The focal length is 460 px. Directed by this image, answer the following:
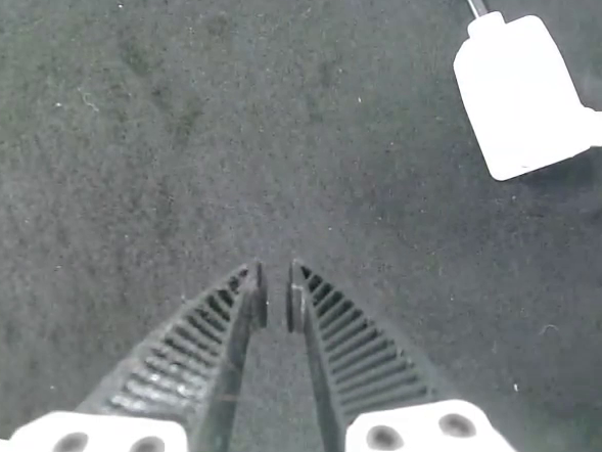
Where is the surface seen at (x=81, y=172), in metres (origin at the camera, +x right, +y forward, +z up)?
(-0.089, 0.190, 0.022)

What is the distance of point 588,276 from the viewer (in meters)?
0.158

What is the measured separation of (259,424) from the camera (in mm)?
173

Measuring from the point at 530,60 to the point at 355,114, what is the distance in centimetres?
6.1

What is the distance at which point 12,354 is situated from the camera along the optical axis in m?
0.192

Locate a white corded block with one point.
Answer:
[521,93]

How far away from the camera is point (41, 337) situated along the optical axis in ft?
0.623

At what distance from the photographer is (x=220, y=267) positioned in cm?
17.8

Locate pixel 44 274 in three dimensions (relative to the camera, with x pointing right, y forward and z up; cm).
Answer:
(-10.4, 19.1, -2.0)

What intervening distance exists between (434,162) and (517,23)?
0.053m

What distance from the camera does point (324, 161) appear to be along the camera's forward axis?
174 millimetres

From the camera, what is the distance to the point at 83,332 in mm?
187

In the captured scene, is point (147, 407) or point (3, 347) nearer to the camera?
point (147, 407)

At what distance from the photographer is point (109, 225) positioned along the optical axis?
18.6 cm

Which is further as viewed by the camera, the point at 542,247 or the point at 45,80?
the point at 45,80

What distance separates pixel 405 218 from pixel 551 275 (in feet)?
0.173

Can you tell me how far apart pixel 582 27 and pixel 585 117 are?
38mm

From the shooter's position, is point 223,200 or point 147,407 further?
point 223,200
